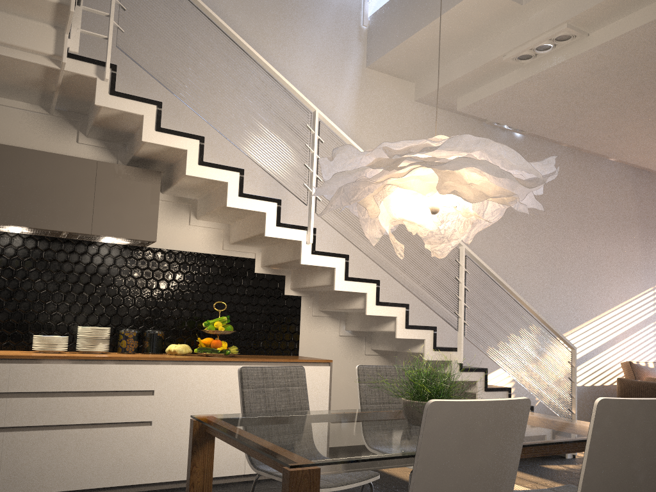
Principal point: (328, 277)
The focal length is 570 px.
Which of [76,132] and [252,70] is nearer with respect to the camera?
[252,70]

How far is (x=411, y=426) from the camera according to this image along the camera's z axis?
2.42 metres

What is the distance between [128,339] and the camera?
4160 mm

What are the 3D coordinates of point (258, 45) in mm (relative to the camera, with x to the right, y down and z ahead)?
(-621, -2067, 5067)

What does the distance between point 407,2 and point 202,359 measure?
362 cm

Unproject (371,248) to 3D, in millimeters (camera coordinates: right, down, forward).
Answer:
(339, -219, 4383)

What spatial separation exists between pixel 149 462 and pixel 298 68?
142 inches

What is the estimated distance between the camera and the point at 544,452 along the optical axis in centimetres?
223

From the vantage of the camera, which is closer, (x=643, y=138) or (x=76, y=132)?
(x=76, y=132)

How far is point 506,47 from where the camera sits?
4.85 metres

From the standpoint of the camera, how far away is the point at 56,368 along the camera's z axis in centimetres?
354

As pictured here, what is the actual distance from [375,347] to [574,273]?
125 inches

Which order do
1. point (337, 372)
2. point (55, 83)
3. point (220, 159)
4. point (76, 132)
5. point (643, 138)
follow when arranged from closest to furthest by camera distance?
point (55, 83), point (76, 132), point (220, 159), point (337, 372), point (643, 138)

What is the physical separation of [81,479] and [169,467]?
553 millimetres

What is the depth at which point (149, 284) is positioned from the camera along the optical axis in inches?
175

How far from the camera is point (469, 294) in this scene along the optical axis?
15.9 feet

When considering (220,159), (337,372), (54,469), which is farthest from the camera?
(337,372)

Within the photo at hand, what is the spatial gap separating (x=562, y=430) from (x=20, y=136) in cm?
398

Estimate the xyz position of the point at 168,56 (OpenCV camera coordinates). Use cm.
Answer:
(-104, -143, 368)

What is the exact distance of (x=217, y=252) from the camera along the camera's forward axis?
4754 millimetres

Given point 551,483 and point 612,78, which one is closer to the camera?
point 551,483

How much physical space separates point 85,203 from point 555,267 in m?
5.32

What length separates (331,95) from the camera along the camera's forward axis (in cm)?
542
